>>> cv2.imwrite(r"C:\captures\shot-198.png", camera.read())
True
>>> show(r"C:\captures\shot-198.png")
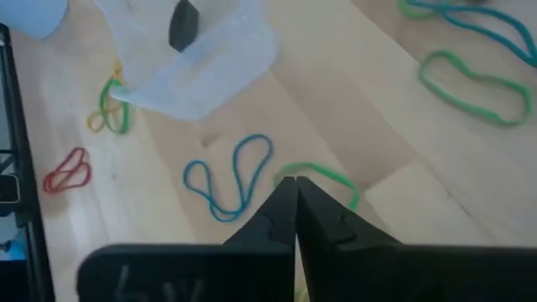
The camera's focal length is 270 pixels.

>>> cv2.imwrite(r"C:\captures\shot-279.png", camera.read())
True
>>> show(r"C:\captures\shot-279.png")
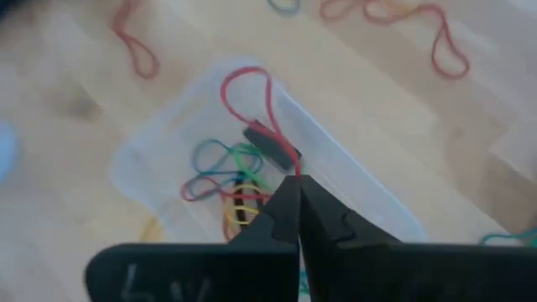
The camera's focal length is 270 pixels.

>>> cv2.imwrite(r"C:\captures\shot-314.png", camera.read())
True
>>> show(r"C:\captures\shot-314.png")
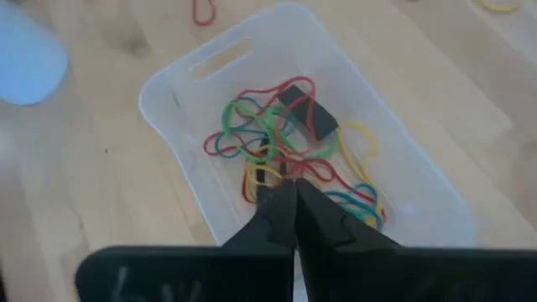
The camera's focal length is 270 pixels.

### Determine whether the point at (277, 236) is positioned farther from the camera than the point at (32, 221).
No.

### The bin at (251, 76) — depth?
Approximately 27.4 cm.

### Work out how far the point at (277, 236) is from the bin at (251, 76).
Approximately 23.3 cm.

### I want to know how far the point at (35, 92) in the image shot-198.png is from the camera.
Approximately 40.7 cm.

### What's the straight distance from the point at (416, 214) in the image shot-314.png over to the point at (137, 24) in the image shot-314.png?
Approximately 35.2 cm.

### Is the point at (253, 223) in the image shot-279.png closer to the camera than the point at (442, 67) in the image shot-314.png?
Yes.

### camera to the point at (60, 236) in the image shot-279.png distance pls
Approximately 27.5 cm.

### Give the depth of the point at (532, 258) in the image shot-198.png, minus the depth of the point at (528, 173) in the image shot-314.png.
-17.7 cm.

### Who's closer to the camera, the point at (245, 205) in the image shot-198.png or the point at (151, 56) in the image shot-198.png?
The point at (245, 205) in the image shot-198.png.

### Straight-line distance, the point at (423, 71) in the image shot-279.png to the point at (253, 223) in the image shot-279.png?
Approximately 27.5 cm.

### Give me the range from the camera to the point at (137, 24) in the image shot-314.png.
Approximately 31.8 cm.

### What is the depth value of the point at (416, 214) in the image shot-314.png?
Approximately 21.6 cm.

